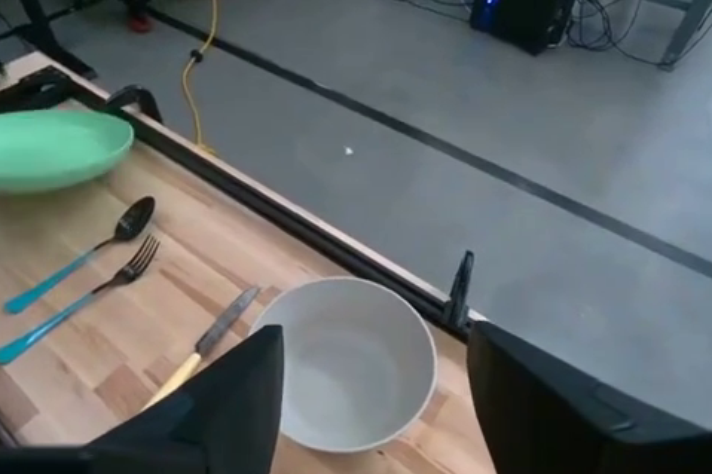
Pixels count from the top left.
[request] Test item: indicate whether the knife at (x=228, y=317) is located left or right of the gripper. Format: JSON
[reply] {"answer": "left"}
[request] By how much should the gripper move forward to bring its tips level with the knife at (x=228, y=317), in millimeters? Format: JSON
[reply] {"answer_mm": 361}
